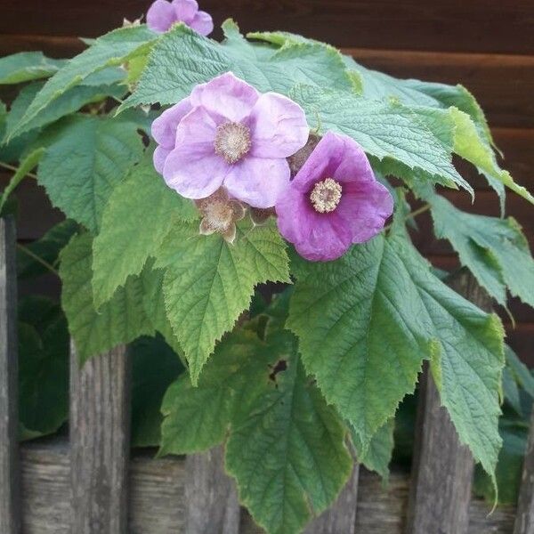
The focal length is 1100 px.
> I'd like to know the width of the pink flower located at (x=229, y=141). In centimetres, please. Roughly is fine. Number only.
5
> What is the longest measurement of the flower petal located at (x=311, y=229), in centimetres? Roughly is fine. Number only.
3
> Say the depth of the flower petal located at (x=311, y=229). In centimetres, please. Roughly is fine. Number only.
35
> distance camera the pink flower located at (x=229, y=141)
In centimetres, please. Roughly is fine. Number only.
34
